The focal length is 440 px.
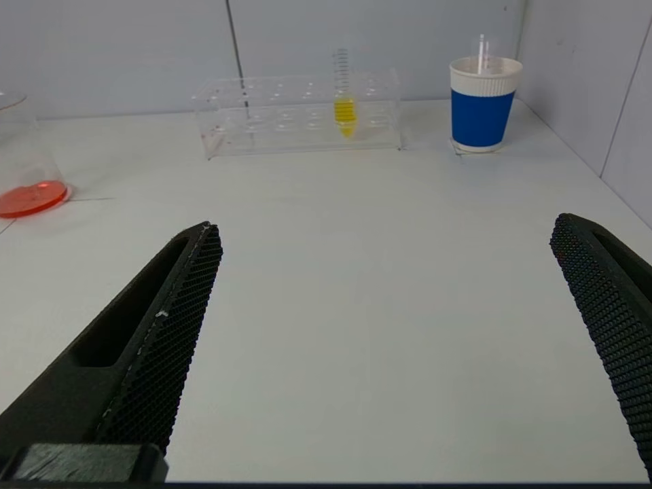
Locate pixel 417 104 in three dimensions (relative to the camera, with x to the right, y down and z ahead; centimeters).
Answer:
(13.6, -20.8, 65.0)

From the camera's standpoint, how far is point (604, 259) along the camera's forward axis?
94 millimetres

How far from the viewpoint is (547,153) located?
1.615 feet

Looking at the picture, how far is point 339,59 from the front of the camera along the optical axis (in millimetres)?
617

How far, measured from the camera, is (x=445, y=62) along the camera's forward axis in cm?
63.8

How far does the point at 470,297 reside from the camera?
31.4 centimetres

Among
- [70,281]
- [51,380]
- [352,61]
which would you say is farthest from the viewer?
[352,61]

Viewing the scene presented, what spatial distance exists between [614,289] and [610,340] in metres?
0.01

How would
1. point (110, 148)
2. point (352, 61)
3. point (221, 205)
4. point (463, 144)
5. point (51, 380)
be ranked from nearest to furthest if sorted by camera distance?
point (51, 380) < point (221, 205) < point (463, 144) < point (110, 148) < point (352, 61)

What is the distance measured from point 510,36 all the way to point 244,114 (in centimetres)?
39.4

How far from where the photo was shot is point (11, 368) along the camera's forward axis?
0.30 metres

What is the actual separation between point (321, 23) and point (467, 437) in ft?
1.86

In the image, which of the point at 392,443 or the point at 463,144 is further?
the point at 463,144

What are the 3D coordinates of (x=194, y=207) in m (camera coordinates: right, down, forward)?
(-0.131, -0.037, 0.451)

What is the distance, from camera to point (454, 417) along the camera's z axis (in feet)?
0.78

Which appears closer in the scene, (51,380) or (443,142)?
(51,380)

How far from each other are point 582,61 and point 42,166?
576 mm

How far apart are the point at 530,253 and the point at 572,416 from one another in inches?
5.86

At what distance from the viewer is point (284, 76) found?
2.166ft

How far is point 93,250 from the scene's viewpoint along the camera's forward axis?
0.40 meters

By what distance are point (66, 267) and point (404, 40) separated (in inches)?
20.10

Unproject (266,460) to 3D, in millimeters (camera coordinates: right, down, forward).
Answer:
(-31, 112, 230)

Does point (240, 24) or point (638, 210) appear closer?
point (638, 210)
